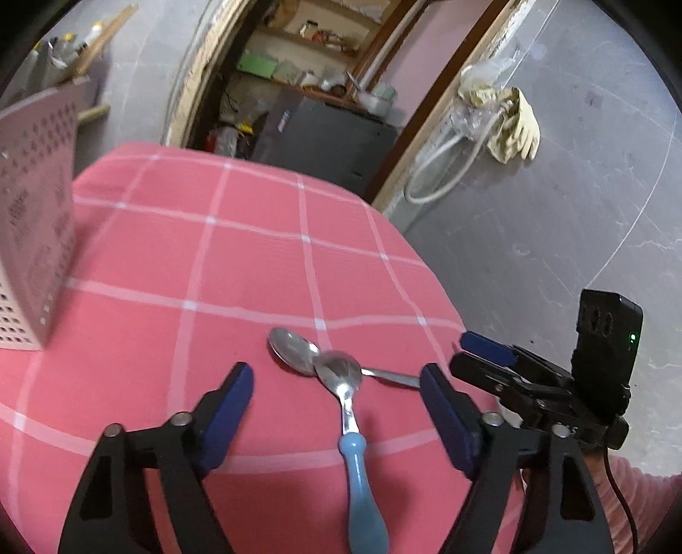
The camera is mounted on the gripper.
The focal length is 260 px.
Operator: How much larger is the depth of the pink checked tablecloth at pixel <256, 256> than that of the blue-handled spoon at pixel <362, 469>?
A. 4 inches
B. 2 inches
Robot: A.
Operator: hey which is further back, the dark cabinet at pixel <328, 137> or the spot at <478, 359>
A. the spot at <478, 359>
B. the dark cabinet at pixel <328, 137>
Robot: B.
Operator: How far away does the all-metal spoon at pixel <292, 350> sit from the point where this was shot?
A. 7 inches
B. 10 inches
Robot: A.
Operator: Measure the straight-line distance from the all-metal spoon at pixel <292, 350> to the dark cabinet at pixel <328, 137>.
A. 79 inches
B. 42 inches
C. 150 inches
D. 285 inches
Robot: B.
